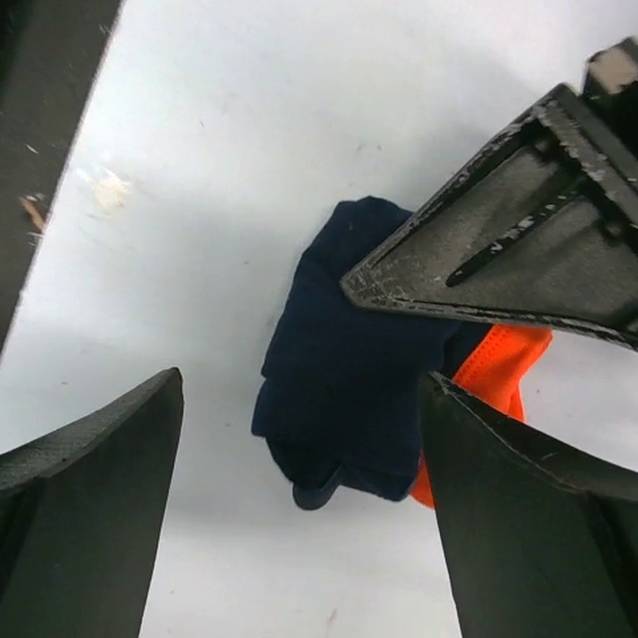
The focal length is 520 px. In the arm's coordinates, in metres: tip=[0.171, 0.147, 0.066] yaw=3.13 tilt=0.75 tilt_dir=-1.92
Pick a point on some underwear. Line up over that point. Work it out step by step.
Underwear: at (350, 372)
Going straight down, the gripper lands at: (258, 333)
Error right in the image ≈ 0.026 m
Error up in the image ≈ -0.009 m
Image right, in the arm's axes = (cos(yaw), sin(yaw)) = (cos(3.13), sin(3.13)) = (-1.000, 0.012)
Image up, in the arm's axes = (-sin(yaw), cos(yaw)) = (-0.012, -1.000)
Move = error right * image right + error up * image up = 0.026 * (-1.000, 0.012) + (-0.009) * (-0.012, -1.000) = (-0.026, 0.009) m
New position = tip + move = (0.171, 0.147) + (-0.026, 0.009) = (0.145, 0.156) m
Distance to move = sqrt((-0.026)^2 + 0.009^2) = 0.028 m
Lined up already (within 0.02 m)? 0.028 >= 0.02, so no
